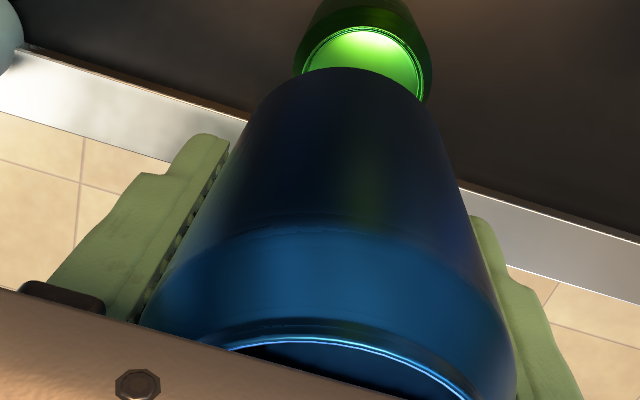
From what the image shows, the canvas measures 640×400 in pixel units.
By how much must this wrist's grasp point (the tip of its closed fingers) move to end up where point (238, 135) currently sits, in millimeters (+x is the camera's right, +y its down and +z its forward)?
(-60, -46, 209)

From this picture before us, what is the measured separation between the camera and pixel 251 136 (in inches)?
4.93

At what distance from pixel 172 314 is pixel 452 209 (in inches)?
2.12

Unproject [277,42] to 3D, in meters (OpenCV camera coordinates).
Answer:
(-0.028, -0.103, 0.345)

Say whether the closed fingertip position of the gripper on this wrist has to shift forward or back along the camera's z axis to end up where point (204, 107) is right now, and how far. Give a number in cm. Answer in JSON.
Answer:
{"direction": "forward", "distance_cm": 20.2}

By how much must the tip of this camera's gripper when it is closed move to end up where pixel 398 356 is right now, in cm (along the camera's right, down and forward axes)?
(0.5, 1.8, -8.8)

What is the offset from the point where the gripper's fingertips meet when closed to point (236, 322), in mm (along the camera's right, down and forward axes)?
(-16, 15, -83)

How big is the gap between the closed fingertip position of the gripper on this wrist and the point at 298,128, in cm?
4.4

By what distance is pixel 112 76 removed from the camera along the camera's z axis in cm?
35.1

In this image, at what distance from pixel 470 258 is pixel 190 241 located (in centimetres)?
4.7

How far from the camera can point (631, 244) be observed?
380mm

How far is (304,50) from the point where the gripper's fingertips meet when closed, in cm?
10.9

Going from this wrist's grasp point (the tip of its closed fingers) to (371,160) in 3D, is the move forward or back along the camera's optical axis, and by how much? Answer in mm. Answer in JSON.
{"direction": "back", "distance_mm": 54}

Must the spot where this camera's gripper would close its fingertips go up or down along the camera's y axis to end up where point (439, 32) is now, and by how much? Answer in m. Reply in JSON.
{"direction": "up", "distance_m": 0.107}

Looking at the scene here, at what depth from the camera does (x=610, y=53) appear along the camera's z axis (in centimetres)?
33.4

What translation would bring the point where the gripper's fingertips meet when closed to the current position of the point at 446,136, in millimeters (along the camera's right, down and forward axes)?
(83, -46, 215)

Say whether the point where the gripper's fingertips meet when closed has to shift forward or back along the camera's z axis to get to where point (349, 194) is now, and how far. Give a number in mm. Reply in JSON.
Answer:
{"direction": "back", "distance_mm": 67}

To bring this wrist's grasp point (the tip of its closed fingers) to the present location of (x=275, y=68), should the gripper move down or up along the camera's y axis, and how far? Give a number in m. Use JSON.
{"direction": "up", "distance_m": 0.089}

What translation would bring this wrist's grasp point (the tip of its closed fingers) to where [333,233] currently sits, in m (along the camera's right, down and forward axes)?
(-0.003, 0.003, -0.077)

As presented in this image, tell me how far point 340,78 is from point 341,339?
0.310 feet
